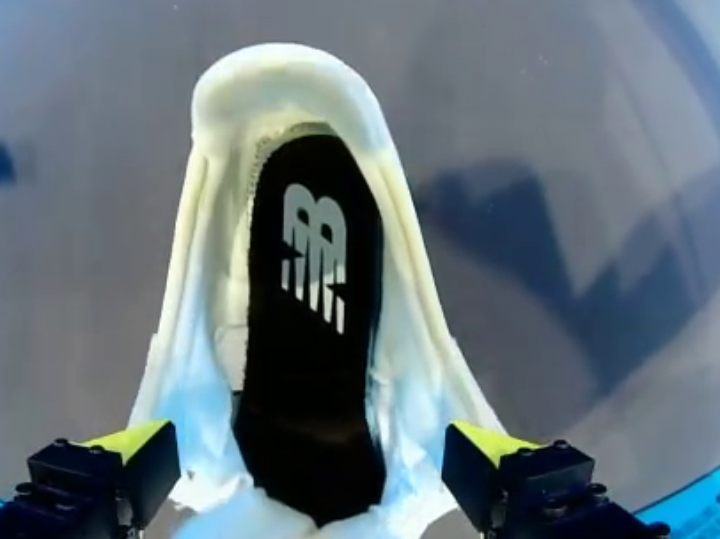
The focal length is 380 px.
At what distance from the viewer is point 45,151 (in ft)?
0.569

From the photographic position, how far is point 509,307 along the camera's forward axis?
0.203m

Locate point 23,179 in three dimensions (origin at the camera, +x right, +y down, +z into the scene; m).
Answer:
(-0.225, -0.066, 0.173)

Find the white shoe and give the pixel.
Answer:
[281,100]

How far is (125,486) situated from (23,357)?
0.220 metres

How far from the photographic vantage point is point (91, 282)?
0.183m

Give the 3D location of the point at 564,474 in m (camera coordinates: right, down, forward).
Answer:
(0.048, 0.045, 0.066)

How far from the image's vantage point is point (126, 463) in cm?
6.5

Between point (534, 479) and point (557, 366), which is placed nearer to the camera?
point (534, 479)

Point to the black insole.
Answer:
[313, 366]

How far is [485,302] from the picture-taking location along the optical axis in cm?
20.2

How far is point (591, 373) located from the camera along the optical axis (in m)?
0.212

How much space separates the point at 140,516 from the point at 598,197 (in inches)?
10.72

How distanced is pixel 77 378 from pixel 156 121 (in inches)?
6.78

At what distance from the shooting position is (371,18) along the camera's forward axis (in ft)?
0.609

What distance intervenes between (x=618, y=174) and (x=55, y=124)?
0.375m

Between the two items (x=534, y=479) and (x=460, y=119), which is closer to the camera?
(x=534, y=479)

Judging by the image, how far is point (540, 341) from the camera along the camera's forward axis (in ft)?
0.677
